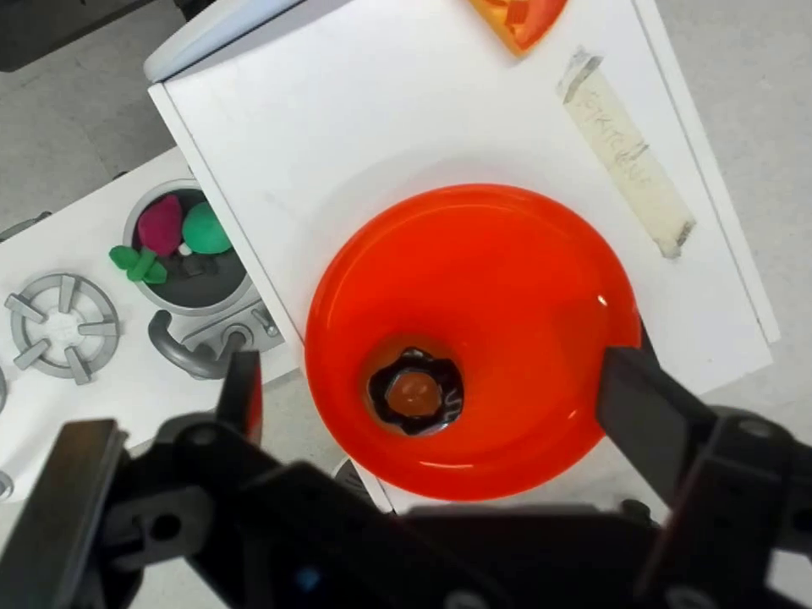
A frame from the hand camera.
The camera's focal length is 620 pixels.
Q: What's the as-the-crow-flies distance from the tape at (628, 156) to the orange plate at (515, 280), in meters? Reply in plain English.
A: The direct distance between the tape at (628, 156) and the orange plate at (515, 280) works out to 0.089 meters.
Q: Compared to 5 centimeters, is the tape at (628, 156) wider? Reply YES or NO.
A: NO
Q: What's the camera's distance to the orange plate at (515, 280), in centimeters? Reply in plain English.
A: Measured from the camera, the orange plate at (515, 280) is 35.3 centimeters away.
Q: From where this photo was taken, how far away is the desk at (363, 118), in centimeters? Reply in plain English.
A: The desk at (363, 118) sits 33.9 centimeters from the camera.
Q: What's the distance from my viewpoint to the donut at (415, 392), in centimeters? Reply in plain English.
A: From the viewpoint of this photo, the donut at (415, 392) is 34.5 centimeters away.
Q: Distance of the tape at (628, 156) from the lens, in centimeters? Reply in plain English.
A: The camera is separated from the tape at (628, 156) by 33.8 centimeters.
